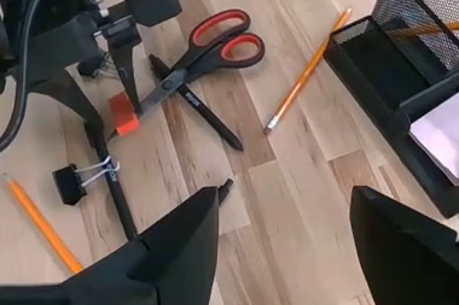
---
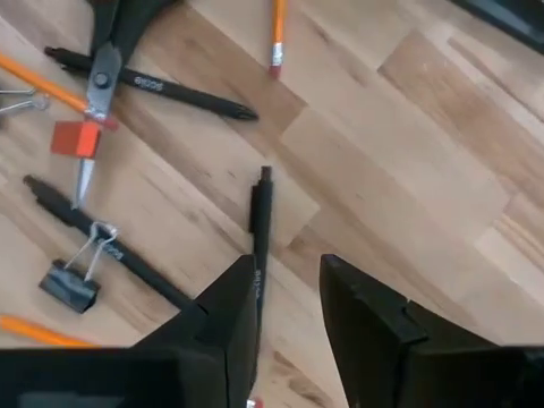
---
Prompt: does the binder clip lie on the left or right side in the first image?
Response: Left.

